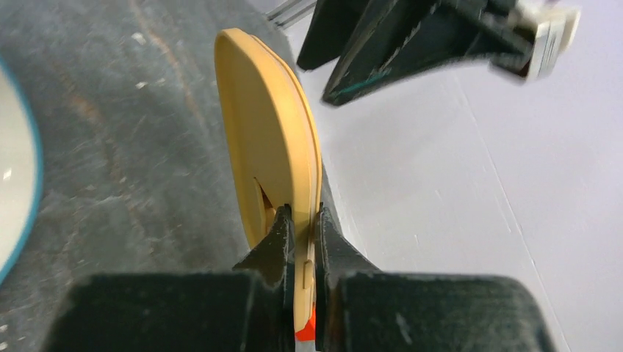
**Question:** I'd like the distance from the camera to the spot at pixel (292,94). In inches, please.
**Answer:** 4.5 inches.

**Question:** Estimate the camera's range to the spot at pixel (210,152). In inches, please.
**Answer:** 11.6 inches.

**Question:** Compare the depth of the spot at pixel (534,251) and the spot at pixel (299,144); which is closer to the camera?
**Answer:** The spot at pixel (299,144).

**Question:** More than 30 inches between the camera and the spot at pixel (441,102)?
**Answer:** Nope.

**Question:** I want to know how far the spot at pixel (409,214) is from the camera. In inches, please.
**Answer:** 19.3 inches.

**Question:** Please estimate how far the spot at pixel (534,251) lies from the spot at pixel (464,313). In inches, please.
**Answer:** 19.1 inches.

**Question:** Camera distance of the spot at pixel (464,313)? In inches, please.
**Answer:** 1.2 inches.

